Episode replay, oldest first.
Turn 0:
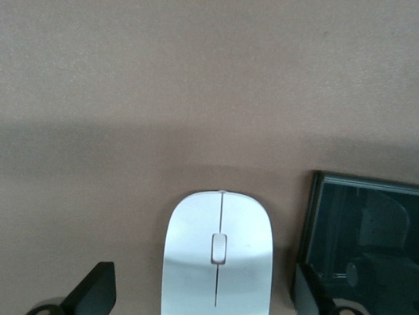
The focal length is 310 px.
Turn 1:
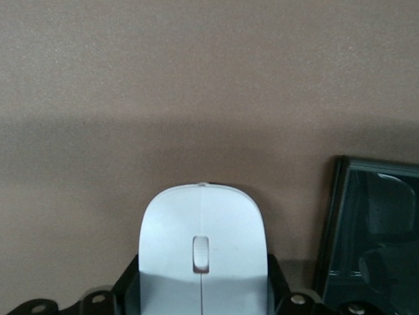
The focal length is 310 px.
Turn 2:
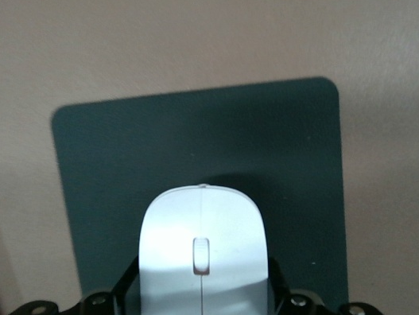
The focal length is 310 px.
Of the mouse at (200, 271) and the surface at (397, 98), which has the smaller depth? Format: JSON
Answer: {"result": "mouse at (200, 271)"}
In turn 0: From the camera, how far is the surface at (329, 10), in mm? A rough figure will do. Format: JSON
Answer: {"result_mm": 153}
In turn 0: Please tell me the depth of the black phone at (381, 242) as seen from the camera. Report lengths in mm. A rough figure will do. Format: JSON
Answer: {"result_mm": 151}
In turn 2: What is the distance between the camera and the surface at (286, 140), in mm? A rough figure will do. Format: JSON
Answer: {"result_mm": 173}
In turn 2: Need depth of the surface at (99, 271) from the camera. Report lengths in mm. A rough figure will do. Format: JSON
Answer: {"result_mm": 190}
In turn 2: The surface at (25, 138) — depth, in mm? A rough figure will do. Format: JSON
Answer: {"result_mm": 185}
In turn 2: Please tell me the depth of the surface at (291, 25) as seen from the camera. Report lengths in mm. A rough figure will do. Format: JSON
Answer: {"result_mm": 167}
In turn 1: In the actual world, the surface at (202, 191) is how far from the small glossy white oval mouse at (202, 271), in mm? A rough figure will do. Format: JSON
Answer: {"result_mm": 35}
